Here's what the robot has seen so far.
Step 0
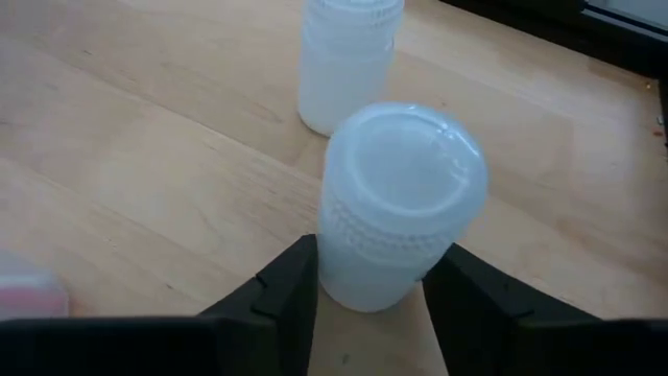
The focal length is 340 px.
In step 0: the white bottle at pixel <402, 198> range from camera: 6.9 cm.
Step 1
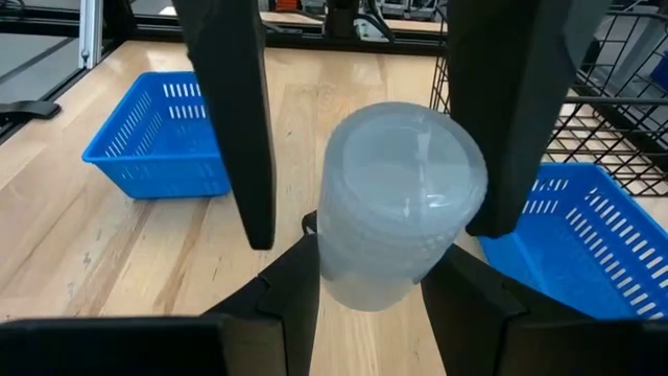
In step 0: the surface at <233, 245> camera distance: 11.9 cm.
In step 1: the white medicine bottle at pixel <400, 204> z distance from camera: 6.1 cm.
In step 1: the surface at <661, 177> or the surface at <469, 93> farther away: The surface at <661, 177>.
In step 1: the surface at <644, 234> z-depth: 24.0 cm.
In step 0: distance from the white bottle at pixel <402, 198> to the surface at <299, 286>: 2.9 cm.
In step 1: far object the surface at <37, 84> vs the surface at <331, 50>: The surface at <331, 50>.
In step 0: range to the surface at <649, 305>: 12.6 cm.
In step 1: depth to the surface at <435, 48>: 57.4 cm.
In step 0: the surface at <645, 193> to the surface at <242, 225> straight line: 18.2 cm.
